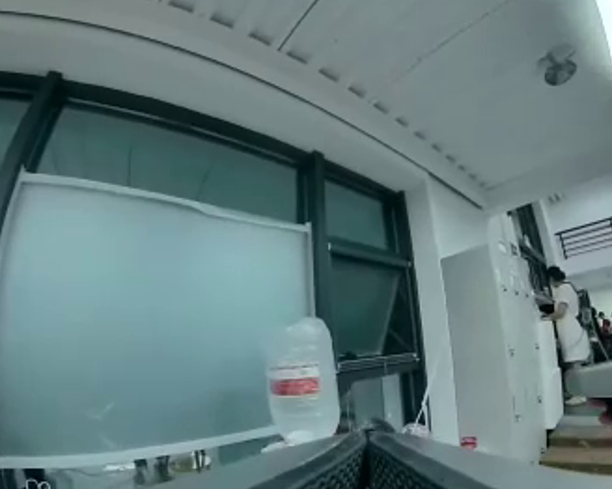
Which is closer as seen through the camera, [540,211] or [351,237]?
[351,237]

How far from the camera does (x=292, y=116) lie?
1.72 meters

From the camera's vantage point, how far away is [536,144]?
6.700ft

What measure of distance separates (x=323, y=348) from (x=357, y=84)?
5.495 ft

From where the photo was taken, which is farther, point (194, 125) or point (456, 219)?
point (456, 219)

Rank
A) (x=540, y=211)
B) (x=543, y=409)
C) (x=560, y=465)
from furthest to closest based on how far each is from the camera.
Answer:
(x=540, y=211) → (x=543, y=409) → (x=560, y=465)

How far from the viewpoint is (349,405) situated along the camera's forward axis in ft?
6.43

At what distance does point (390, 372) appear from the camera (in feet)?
5.74

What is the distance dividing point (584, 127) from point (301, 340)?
286.8 centimetres

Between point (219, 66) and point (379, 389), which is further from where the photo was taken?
point (379, 389)

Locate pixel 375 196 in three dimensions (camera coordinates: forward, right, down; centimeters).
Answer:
(244.8, 60.1, -43.0)

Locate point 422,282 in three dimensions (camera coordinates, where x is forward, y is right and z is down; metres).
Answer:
(2.073, 0.910, 0.283)

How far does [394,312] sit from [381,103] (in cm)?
159.2

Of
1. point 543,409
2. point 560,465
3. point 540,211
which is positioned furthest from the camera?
point 540,211

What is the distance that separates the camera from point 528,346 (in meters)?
1.58

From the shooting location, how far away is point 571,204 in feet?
17.42

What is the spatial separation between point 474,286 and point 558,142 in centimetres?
172.1

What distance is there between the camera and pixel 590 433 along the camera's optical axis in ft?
4.05

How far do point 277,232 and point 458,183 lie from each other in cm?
188.2

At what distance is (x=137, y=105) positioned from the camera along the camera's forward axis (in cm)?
147.7

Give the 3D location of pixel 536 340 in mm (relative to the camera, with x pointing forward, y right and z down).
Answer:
(1692, 1824, 706)

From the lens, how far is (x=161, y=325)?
1221 millimetres

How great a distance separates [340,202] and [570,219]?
690.5 centimetres
